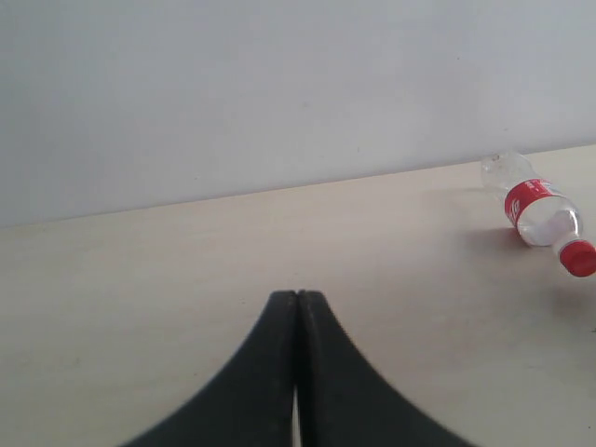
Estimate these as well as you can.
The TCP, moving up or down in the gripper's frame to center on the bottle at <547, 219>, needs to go 4 inches down.
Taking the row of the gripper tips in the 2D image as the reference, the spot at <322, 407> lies below it.
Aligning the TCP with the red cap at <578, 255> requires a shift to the right.
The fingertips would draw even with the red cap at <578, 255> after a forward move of 10 inches.
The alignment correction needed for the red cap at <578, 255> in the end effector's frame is 10 inches to the right and 4 inches down.
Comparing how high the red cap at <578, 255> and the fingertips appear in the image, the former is higher.
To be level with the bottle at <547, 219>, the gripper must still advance 13 inches.
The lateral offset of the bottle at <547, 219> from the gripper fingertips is 10 inches to the right.
